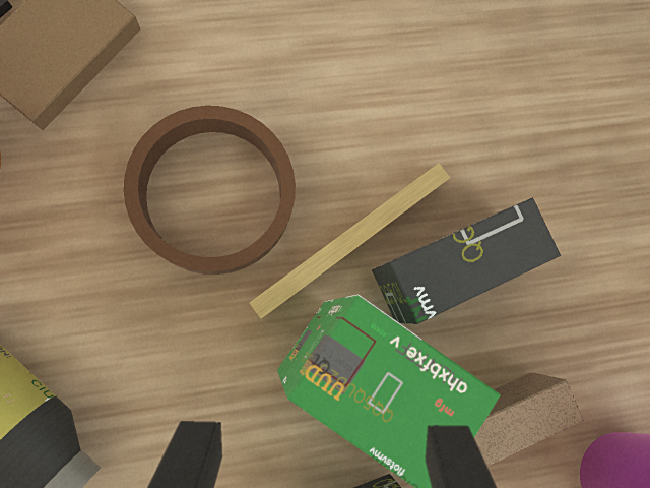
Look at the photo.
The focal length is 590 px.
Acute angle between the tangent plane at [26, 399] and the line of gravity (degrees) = 34
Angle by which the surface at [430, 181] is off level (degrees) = 0
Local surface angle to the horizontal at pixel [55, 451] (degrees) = 49
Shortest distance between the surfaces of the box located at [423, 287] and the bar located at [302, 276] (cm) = 1.6
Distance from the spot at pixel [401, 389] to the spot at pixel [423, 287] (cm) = 8.5
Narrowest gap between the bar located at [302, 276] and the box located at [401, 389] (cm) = 1.4
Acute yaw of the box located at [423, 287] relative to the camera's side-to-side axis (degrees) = 24
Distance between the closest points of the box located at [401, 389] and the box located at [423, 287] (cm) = 1.4
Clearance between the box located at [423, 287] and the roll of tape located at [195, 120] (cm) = 5.5
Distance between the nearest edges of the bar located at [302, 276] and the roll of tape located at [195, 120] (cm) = 1.7
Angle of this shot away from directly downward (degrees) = 10
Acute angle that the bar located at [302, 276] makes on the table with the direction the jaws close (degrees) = 38
